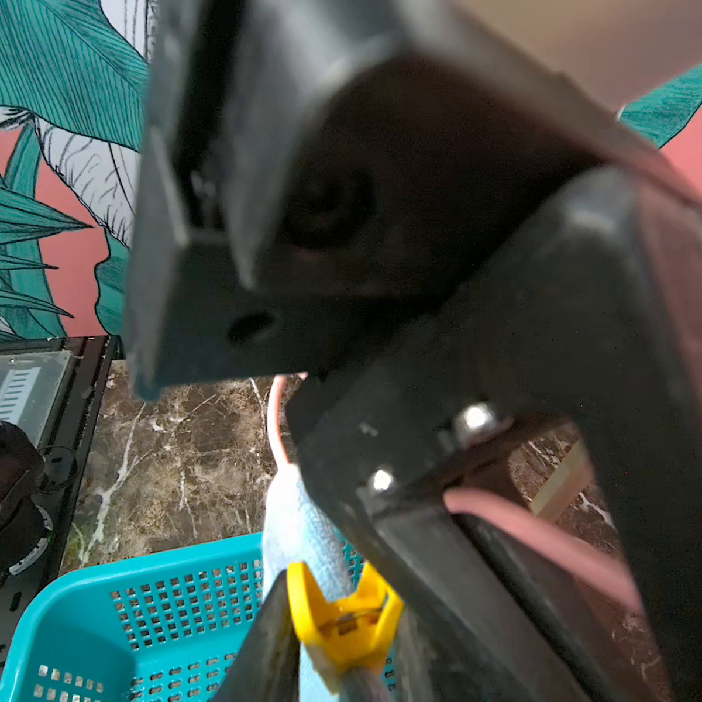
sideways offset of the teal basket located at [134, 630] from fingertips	Left 171 millimeters
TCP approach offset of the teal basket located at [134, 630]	131 millimeters
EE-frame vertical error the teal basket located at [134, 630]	Down 239 millimeters
